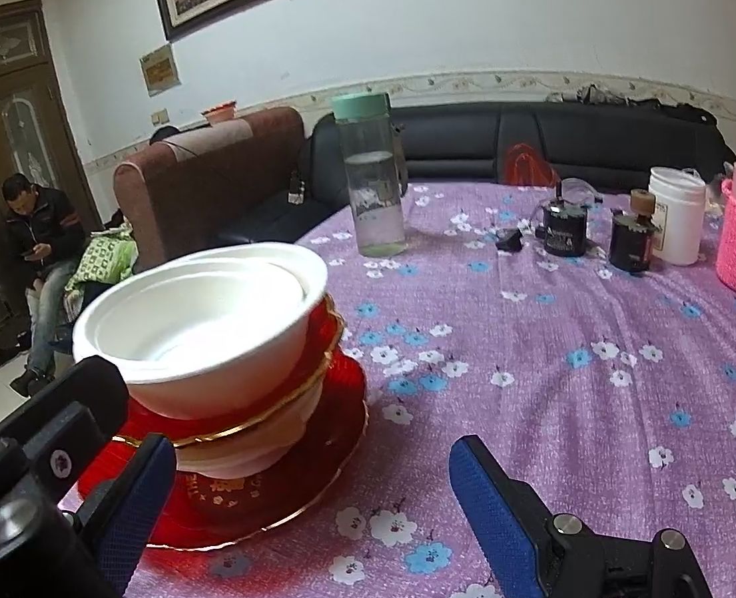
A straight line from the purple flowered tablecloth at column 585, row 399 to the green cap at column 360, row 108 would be 0.38 m long.
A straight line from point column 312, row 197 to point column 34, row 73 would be 2.66 m long.
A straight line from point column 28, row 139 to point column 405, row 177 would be 3.19 m long.
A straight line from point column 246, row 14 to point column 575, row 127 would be 1.64 m long.
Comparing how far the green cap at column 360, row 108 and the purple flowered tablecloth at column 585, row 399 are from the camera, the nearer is the purple flowered tablecloth.
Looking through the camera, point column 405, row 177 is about 0.51 m away.
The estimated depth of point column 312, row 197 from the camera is 1.68 m.
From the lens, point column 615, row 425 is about 0.24 m away.
